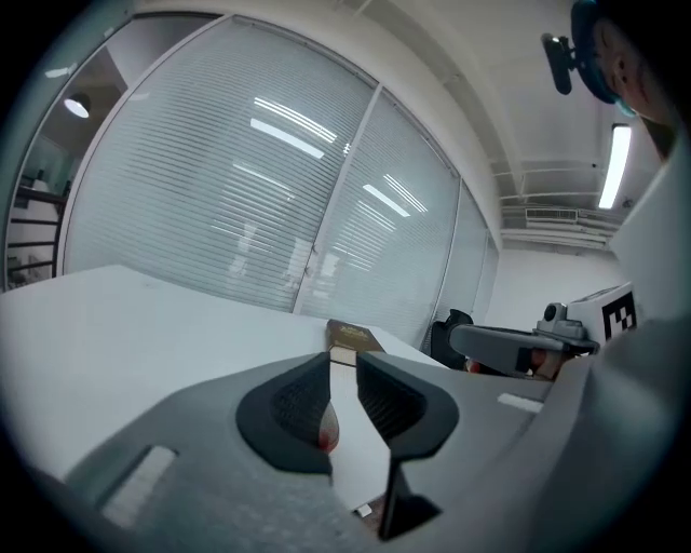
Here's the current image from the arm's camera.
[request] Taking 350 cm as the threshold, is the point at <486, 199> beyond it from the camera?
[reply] No
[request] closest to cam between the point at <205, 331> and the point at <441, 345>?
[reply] point at <205, 331>
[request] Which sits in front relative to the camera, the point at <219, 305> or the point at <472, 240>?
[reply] point at <219, 305>
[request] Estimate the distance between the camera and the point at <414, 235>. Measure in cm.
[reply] 100.9
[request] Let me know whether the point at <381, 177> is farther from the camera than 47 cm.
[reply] Yes
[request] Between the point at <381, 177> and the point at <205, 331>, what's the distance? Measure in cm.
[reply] 100.0
